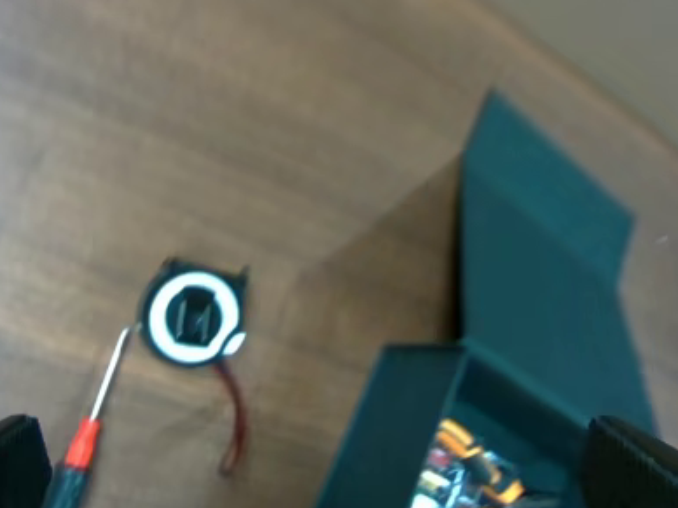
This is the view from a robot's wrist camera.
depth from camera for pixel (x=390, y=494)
301 millimeters from the camera.
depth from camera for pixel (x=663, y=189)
573 millimeters from the camera.
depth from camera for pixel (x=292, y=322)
358 millimeters from the camera.
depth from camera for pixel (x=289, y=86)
382 millimeters from the camera.
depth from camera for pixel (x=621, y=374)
432 millimeters from the camera.
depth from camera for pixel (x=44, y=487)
95 millimeters from the camera.
